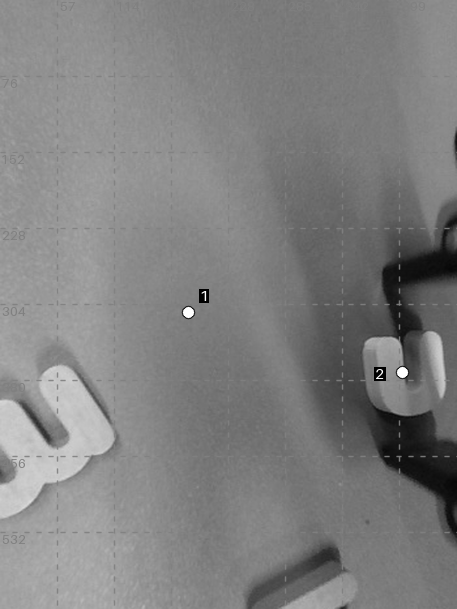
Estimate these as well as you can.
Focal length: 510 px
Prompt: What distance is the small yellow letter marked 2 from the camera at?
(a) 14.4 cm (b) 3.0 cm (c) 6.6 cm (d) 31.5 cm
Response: (a)

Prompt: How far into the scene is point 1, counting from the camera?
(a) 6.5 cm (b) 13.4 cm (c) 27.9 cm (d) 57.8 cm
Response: (b)

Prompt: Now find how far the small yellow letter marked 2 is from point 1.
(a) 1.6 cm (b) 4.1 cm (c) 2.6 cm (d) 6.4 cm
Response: (d)

